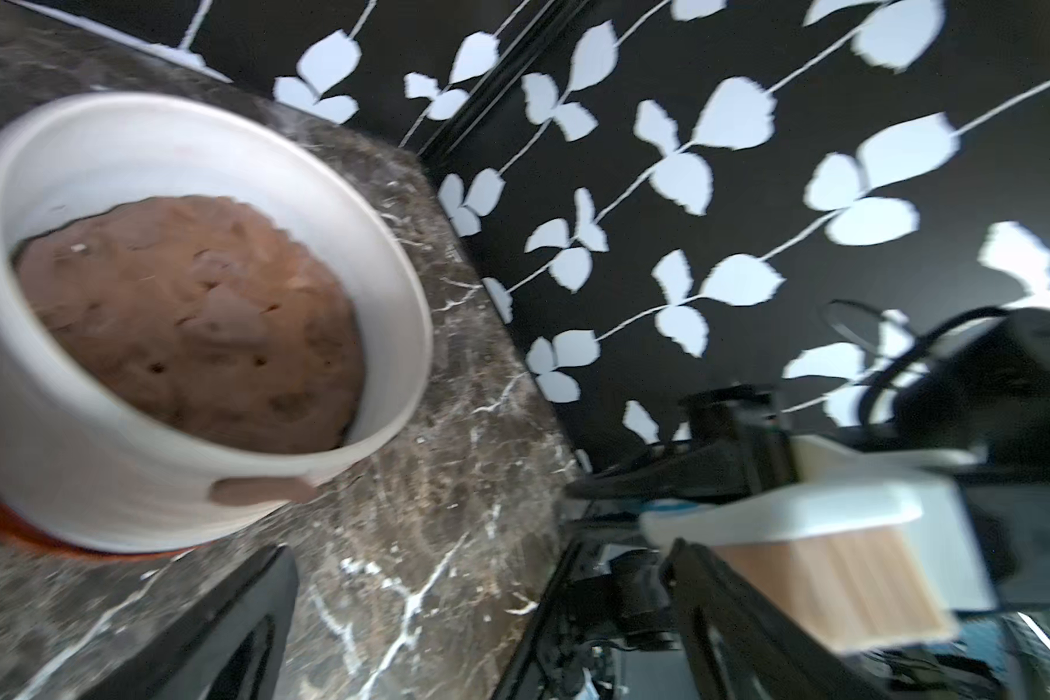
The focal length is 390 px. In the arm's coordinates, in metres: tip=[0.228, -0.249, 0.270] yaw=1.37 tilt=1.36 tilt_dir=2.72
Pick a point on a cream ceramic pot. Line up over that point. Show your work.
Cream ceramic pot: at (92, 470)
Where the gripper would land: (155, 682)
Error right in the picture ~ -0.079 m
Error up in the picture ~ 0.039 m
Picture right, in the arm's axes = (cos(yaw), sin(yaw)) = (cos(1.37), sin(1.37)) = (0.199, 0.980)
Picture up, in the arm's axes = (-sin(yaw), cos(yaw)) = (-0.980, 0.199)
Move = error right * picture right + error up * picture up = -0.079 * (0.199, 0.980) + 0.039 * (-0.980, 0.199) = (-0.054, -0.070) m
Goal = tip + move = (0.228, -0.249) + (-0.054, -0.070) = (0.174, -0.319) m
Length of the move = sqrt((-0.054)**2 + (-0.070)**2) = 0.088 m
Lined up before the move (within 0.02 m)? 0.088 >= 0.02, so no
